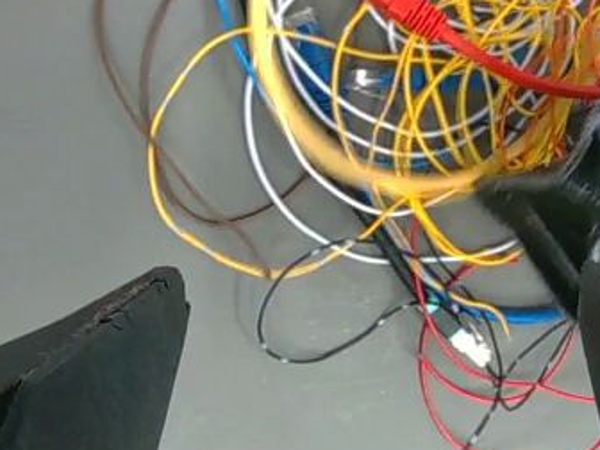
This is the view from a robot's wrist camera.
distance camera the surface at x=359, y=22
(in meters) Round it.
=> About 0.28 m.
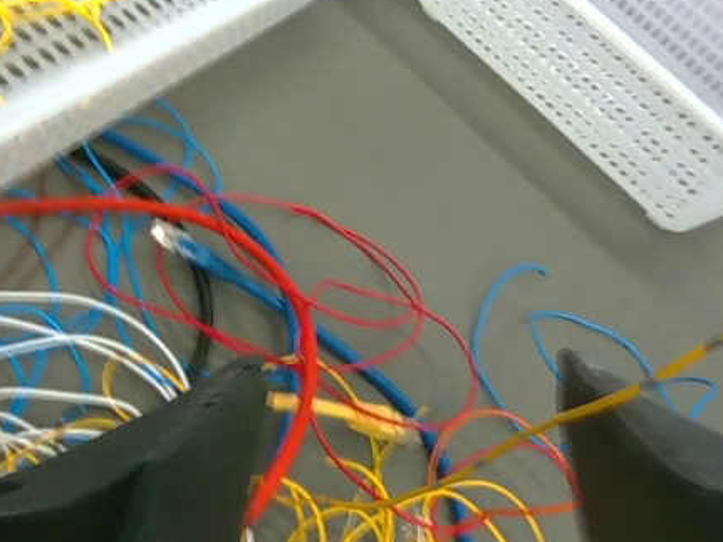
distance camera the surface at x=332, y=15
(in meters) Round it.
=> About 0.47 m.
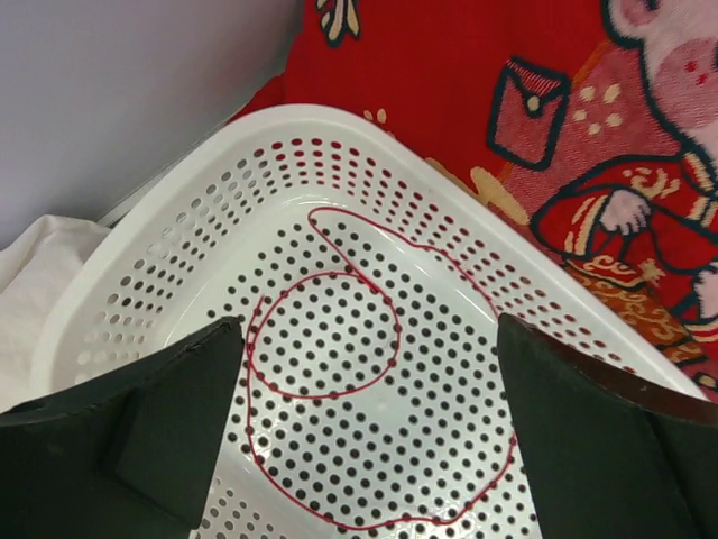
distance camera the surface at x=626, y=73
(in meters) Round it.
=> About 0.19 m.
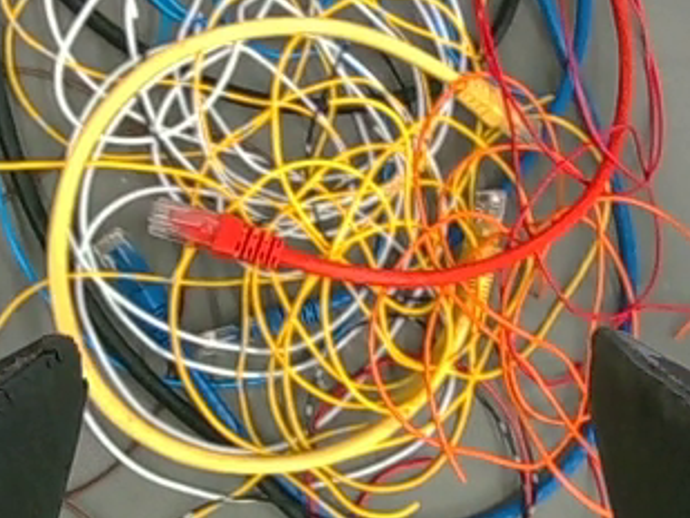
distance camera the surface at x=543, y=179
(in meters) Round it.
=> About 0.37 m.
